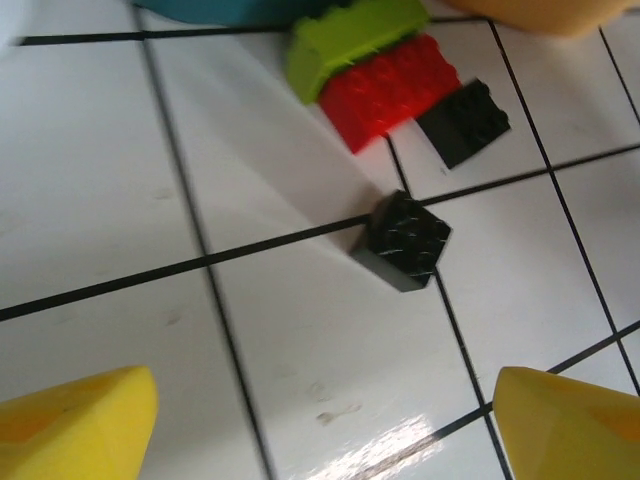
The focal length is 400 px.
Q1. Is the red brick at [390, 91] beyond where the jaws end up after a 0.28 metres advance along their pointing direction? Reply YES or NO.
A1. NO

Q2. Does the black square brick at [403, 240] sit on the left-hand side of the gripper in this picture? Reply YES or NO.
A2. NO

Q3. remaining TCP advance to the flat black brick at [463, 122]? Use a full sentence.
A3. The approach depth from the fingertips to the flat black brick at [463, 122] is about 4.9 inches.

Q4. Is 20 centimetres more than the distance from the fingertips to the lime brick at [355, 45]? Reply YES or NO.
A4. YES

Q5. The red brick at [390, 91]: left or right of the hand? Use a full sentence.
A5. Compared with the jaws, the red brick at [390, 91] is off to the right.

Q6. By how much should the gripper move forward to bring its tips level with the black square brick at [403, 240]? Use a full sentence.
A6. For the fingertips to be even with the black square brick at [403, 240], the arm must advance 3.0 inches.

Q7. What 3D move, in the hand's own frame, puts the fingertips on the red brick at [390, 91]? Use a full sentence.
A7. The hand-frame displacement from the fingertips to the red brick at [390, 91] is 1.2 inches right, 2.1 inches up and 4.7 inches forward.

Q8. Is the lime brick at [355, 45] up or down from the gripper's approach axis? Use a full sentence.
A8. For pointing at the lime brick at [355, 45], the required vertical shift in the gripper's frame is up.

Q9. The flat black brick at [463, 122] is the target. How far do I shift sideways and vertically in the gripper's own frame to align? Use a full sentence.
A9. To line the gripper up with the flat black brick at [463, 122] in its own frame, it should move 2.6 inches right and 1.6 inches up.

